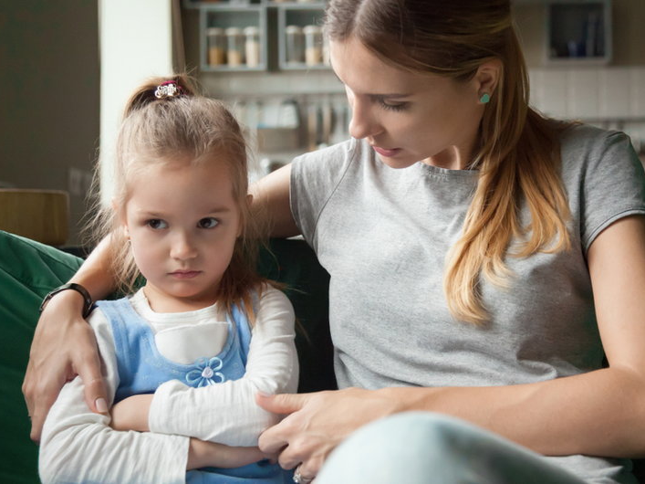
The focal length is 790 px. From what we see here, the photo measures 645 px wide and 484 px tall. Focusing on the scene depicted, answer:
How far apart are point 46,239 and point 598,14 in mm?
4663

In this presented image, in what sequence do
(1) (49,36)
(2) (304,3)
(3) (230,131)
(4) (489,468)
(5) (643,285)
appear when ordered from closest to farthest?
(4) (489,468), (5) (643,285), (3) (230,131), (1) (49,36), (2) (304,3)

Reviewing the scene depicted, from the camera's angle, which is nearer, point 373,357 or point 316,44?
point 373,357

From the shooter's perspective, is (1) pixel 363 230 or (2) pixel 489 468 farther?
(1) pixel 363 230

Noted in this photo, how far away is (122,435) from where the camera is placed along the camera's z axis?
946 millimetres

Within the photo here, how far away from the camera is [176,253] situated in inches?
40.4

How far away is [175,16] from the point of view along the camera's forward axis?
5228mm

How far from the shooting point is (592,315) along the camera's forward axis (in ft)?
3.43

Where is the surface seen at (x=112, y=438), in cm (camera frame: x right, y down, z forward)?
(-25, 23, 94)

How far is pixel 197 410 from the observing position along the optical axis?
96cm

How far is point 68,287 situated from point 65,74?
2.29 m

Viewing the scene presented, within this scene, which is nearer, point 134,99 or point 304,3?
point 134,99

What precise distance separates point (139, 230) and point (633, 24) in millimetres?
5079

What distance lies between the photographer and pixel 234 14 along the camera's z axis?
17.4 ft

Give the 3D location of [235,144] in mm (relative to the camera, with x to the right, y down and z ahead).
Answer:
(-122, -137, 1117)

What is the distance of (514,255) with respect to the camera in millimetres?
1024

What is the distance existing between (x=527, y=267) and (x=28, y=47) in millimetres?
2360

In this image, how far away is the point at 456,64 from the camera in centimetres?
105

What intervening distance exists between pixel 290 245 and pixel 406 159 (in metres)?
0.34

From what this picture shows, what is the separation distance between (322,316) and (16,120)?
1.81 m

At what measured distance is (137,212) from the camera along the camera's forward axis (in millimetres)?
1040

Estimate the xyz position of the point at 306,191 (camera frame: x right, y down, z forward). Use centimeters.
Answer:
(-2, -8, 126)

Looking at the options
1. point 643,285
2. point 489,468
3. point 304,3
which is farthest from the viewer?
point 304,3
